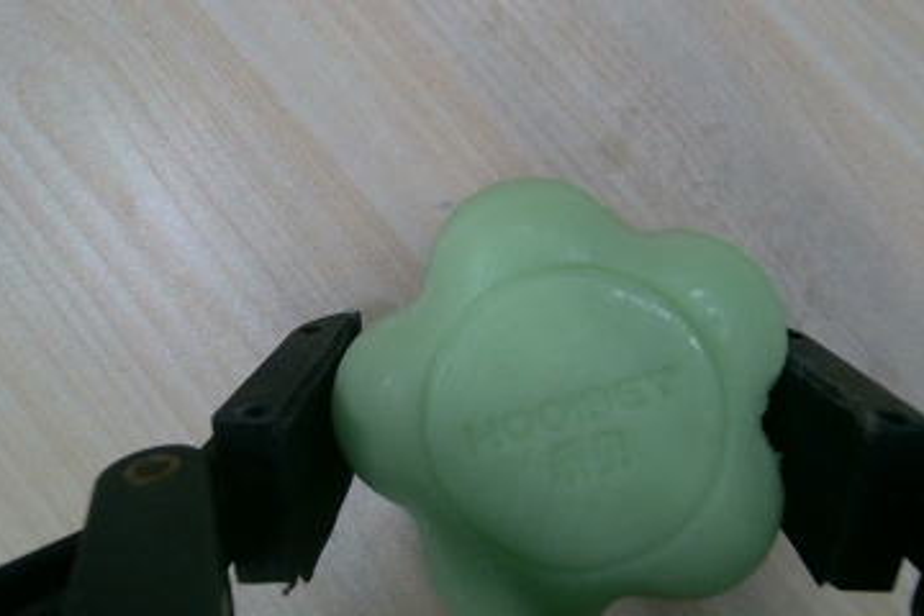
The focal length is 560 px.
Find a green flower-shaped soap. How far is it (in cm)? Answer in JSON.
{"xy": [550, 399], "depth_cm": 6.6}
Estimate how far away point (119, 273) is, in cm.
10.8
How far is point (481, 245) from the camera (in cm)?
7.0
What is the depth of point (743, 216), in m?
0.105
